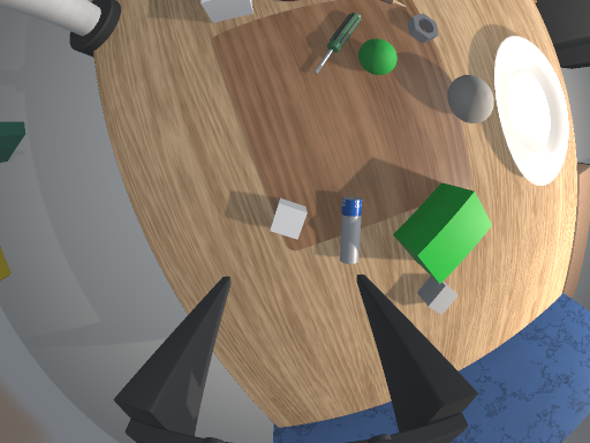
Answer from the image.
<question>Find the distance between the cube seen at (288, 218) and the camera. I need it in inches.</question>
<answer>Roughly 9.0 in from the viewpoint.</answer>
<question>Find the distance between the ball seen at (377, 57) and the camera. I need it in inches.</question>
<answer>Roughly 7.1 in from the viewpoint.</answer>
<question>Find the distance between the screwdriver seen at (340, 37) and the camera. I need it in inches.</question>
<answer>Roughly 7.6 in from the viewpoint.</answer>
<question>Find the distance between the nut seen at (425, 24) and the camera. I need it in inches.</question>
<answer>Roughly 7.5 in from the viewpoint.</answer>
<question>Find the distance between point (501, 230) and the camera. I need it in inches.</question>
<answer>Roughly 10.7 in from the viewpoint.</answer>
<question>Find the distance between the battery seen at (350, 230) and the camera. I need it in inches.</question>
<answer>Roughly 9.5 in from the viewpoint.</answer>
